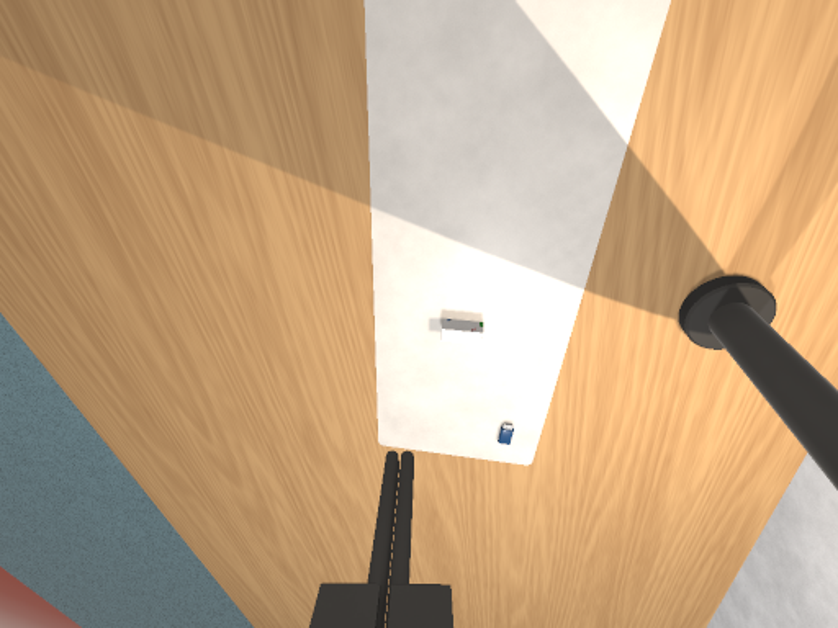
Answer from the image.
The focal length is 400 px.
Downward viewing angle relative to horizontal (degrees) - 56°
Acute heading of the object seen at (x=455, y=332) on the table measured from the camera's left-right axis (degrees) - 1°
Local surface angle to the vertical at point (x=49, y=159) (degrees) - 90°
